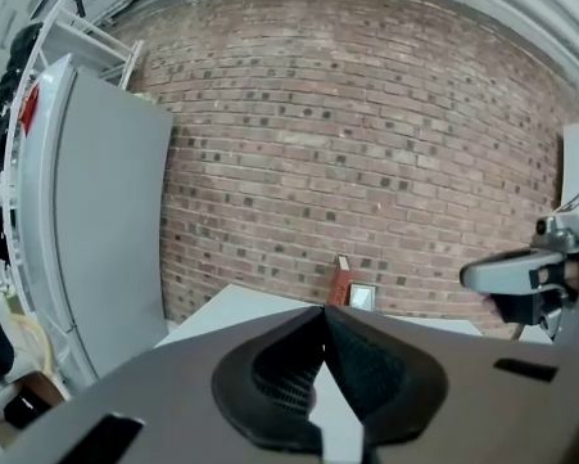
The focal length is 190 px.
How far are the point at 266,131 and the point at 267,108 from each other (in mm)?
106

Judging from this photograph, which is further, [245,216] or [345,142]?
[245,216]

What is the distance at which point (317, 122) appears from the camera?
716mm

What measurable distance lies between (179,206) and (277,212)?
0.509 metres

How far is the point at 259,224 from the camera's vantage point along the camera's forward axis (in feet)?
2.768

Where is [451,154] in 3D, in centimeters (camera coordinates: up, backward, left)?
(32.9, -61.3, -68.4)

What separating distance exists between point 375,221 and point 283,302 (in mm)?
529

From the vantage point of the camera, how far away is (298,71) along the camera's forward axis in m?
0.688

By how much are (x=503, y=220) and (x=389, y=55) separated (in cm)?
96.8

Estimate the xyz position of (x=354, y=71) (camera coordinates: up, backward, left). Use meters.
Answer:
(0.688, -0.637, -0.255)

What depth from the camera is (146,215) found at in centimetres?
79.3

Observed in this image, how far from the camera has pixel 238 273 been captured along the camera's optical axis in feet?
2.980

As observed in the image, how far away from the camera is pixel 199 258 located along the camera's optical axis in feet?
3.085

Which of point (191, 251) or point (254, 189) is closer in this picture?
point (254, 189)

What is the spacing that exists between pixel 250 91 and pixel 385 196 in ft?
2.457

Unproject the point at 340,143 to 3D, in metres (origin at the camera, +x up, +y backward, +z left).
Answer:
(0.359, -0.712, -0.200)

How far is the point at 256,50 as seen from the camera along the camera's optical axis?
704 mm

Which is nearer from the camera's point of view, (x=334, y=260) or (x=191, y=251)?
(x=334, y=260)

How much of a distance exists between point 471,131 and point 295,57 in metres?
0.875

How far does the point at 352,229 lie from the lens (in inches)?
30.16

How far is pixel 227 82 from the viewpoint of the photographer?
0.760 meters
